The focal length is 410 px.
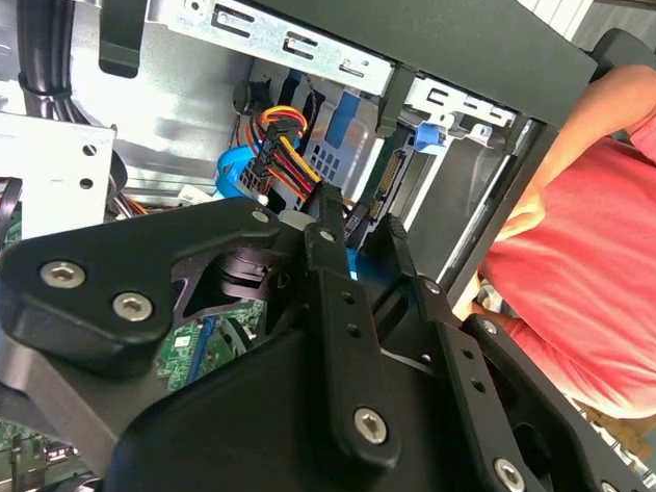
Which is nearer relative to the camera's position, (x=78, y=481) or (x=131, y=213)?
(x=131, y=213)

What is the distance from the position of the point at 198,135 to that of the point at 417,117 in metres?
0.175

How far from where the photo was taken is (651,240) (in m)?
0.630

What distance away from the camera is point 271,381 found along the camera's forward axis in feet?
0.233

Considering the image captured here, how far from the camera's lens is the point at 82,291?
65 millimetres

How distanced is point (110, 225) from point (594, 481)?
0.105 m

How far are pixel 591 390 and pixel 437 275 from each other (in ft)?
2.196

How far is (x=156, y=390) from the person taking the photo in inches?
2.60

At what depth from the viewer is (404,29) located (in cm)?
13.7

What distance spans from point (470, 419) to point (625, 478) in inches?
1.44

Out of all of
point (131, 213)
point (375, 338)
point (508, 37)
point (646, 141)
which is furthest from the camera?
point (646, 141)

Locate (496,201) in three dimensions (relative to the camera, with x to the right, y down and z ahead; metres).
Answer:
(0.097, -0.026, 0.237)

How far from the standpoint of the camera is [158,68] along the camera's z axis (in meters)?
0.258

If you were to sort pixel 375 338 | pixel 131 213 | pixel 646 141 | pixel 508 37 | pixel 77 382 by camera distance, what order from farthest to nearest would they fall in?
pixel 646 141 → pixel 131 213 → pixel 508 37 → pixel 375 338 → pixel 77 382

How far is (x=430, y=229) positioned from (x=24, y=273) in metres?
0.242

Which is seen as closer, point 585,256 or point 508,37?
point 508,37

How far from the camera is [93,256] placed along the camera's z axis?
7.2 cm

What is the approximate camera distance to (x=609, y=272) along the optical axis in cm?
67.0

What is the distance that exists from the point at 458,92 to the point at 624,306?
0.668m

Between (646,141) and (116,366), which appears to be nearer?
(116,366)

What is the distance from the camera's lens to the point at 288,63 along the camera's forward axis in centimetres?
12.4

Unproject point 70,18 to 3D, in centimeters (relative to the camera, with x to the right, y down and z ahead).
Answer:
(-7.1, -6.3, 11.1)

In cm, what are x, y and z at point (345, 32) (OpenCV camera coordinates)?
(0.5, -6.5, 12.6)
